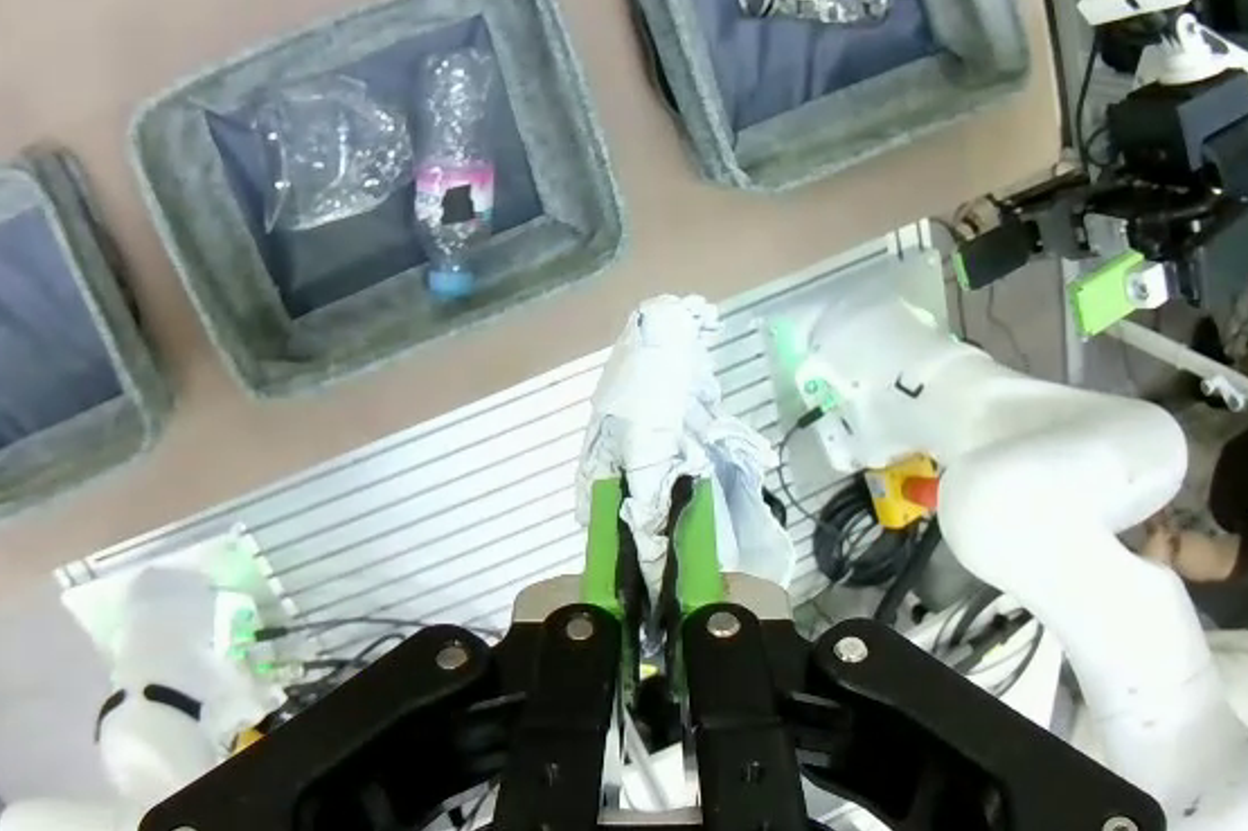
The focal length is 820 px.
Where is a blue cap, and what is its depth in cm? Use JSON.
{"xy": [449, 284], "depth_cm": 56.6}
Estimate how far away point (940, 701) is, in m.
0.09
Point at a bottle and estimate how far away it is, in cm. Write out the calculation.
Position in the image: (453, 156)
Edges: (455, 52), (455, 298)
Size in pixels = 298 - 52 = 246 px
Physical size ≈ 17.2 cm
Distance from the camera = focal length × physical size / size in pixels = 820 × 17.2 / 246 = 57.3 cm
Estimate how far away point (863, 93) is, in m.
0.64
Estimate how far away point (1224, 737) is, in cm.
41.9
